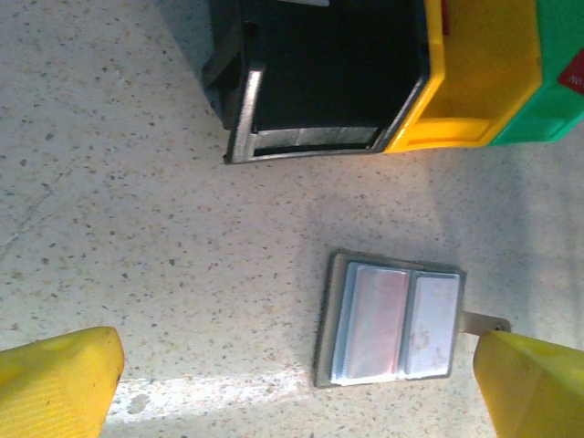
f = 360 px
1. Closer to the gripper's fingertips: the reddish card at (374, 319) or the whitish card at (429, 321)?
reddish card
2. Seen in this image, does the card holder at (391, 329) lie left or right of the gripper?
right
